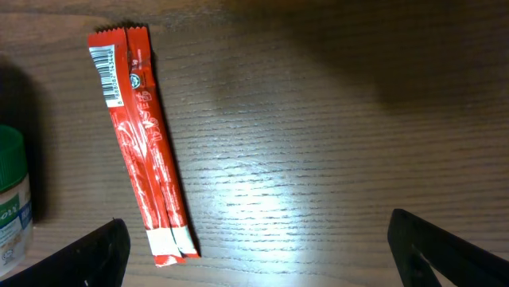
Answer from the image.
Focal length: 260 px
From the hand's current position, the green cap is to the left.
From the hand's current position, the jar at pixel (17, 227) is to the left.
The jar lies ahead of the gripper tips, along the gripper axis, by 50 mm.
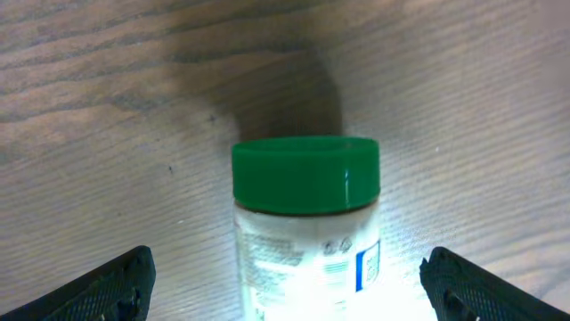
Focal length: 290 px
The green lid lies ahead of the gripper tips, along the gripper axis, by 18 mm.
